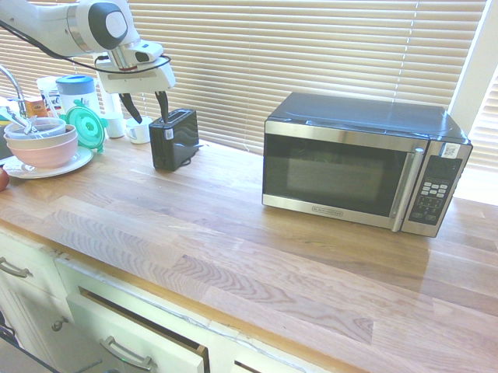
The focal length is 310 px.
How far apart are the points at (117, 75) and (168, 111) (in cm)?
15.1
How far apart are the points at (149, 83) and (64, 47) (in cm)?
19.4
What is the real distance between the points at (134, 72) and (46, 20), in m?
0.20
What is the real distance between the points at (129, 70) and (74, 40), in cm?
16.1
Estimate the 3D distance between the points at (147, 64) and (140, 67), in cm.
3.0
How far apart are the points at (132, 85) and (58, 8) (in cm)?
22.1
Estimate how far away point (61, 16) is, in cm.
59.8
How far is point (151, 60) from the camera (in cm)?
72.4
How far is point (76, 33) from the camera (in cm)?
60.3
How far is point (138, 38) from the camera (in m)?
0.72
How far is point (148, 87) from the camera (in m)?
0.79
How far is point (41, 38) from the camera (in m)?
0.62
